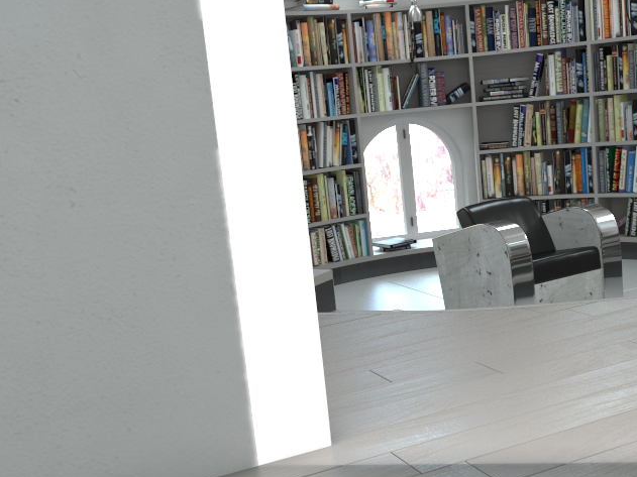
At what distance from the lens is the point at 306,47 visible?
663cm

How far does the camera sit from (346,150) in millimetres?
6898

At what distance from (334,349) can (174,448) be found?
2.98 ft

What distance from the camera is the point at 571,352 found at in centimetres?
228

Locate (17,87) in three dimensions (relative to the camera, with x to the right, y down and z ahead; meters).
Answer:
(-0.50, -0.25, 1.55)

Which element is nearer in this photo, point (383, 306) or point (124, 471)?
point (124, 471)

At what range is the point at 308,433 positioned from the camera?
1.82 meters

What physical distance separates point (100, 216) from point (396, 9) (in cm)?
559

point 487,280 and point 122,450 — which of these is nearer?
point 122,450

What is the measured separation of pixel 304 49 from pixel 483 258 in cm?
251

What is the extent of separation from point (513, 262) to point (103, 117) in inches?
134

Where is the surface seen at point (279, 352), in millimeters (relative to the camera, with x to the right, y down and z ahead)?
(-77, 226, 1781)

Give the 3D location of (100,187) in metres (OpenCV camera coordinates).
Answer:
(-0.38, -0.09, 1.62)

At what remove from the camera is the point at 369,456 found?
177 centimetres

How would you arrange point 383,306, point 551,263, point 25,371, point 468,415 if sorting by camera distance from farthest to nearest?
point 383,306, point 551,263, point 468,415, point 25,371

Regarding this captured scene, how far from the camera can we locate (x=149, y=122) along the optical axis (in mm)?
1642

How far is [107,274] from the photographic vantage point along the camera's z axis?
164cm

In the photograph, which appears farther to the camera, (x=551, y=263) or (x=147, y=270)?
(x=551, y=263)

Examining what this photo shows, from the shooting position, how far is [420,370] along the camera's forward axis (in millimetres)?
2278

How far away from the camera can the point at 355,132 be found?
273 inches

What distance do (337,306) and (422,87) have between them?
6.41 feet

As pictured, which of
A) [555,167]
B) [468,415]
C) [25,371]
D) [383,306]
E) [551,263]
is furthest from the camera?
[555,167]

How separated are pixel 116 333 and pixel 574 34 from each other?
5.76 m
